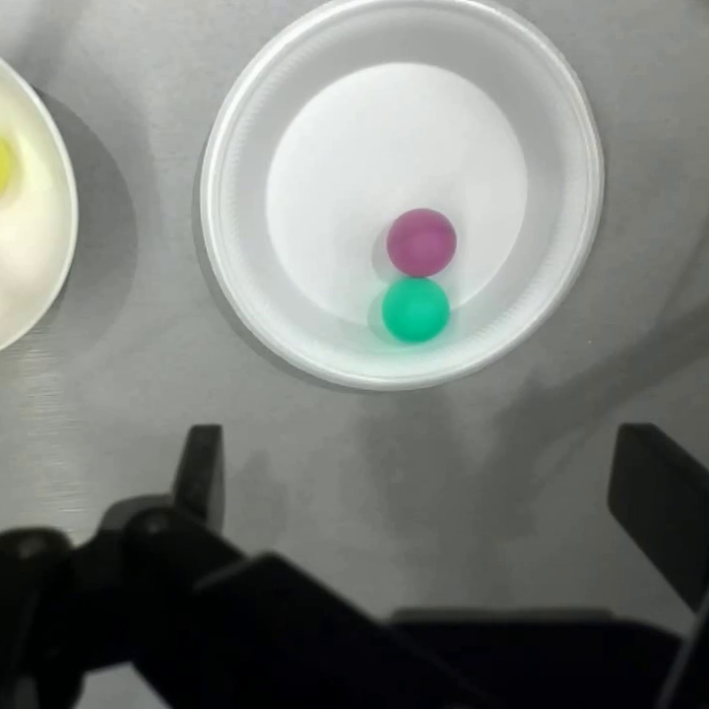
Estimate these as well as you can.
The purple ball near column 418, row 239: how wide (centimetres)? 3.8 cm
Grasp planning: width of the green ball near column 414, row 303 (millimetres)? 38 mm
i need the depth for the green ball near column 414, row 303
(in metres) 0.417 m
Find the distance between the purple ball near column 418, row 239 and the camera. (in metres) 0.401 m
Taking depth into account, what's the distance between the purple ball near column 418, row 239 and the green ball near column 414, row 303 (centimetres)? 3.8 cm
